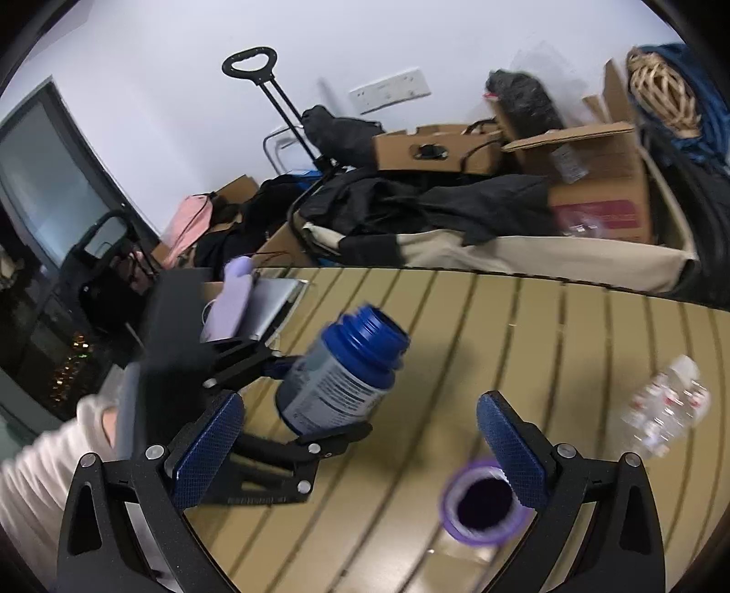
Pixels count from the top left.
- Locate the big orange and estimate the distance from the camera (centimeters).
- I'd need a view that shows the big orange, and this one doesn't.
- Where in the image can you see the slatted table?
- (502, 329)
